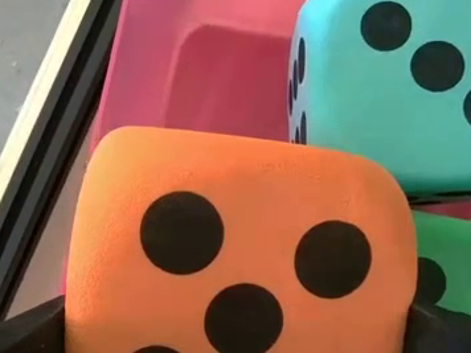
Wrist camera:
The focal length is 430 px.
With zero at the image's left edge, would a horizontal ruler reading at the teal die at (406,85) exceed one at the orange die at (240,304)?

Yes

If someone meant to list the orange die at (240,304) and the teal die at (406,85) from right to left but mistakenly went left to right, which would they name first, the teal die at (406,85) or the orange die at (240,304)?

The orange die

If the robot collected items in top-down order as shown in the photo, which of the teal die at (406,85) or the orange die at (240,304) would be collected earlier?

The teal die

